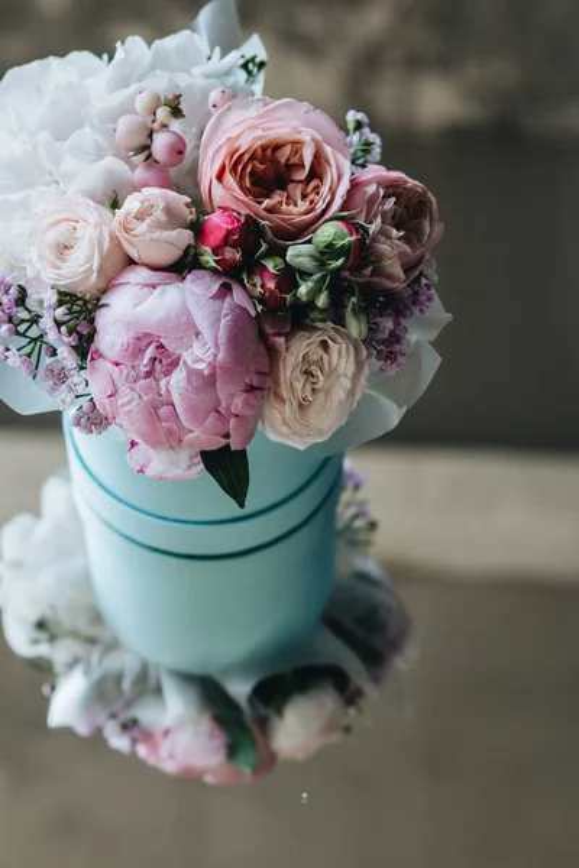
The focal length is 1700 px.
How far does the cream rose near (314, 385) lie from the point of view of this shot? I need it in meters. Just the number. 0.792
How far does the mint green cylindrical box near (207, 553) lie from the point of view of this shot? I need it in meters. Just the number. 0.922
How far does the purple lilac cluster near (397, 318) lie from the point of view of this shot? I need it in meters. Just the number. 0.819
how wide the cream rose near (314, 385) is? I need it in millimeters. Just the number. 60
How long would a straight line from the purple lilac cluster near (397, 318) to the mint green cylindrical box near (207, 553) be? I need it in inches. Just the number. 7.3
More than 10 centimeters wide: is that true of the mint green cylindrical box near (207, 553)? Yep
